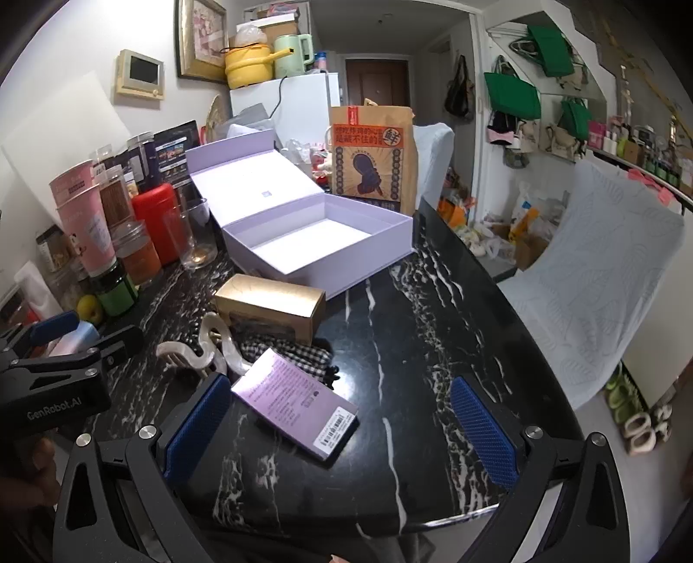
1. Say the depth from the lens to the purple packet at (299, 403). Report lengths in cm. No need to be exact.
19
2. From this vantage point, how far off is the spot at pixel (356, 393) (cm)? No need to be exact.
22
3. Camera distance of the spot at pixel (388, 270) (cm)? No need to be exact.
38
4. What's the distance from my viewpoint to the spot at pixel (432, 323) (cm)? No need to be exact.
28
